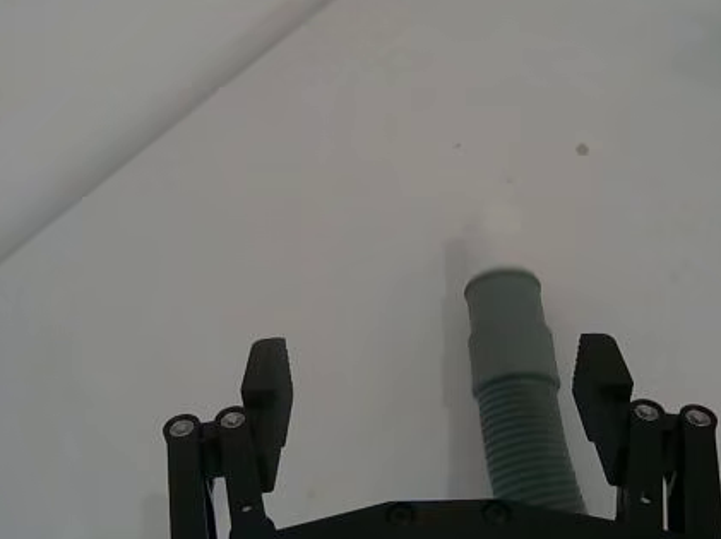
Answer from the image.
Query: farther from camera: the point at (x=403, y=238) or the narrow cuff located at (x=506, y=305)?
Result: The point at (x=403, y=238).
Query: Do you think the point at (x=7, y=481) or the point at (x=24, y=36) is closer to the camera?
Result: The point at (x=7, y=481).
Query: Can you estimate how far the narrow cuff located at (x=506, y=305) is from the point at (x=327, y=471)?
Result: Around 0.079 metres.
